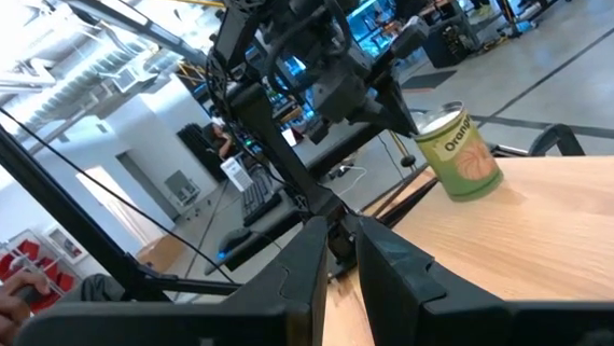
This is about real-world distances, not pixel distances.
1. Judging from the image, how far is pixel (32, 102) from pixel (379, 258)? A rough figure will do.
Straight line: 519 cm.
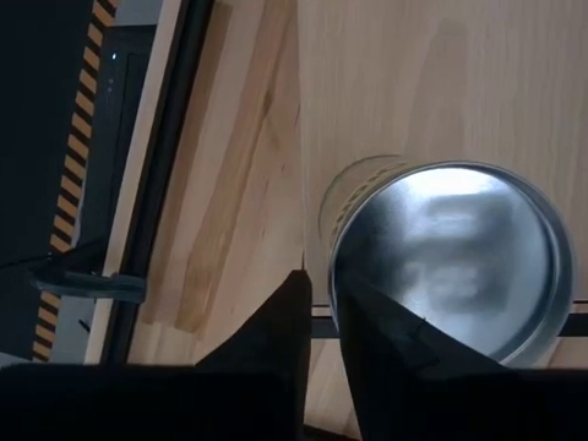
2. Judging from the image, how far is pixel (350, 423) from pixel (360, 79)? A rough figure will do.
Straight line: 33 cm.
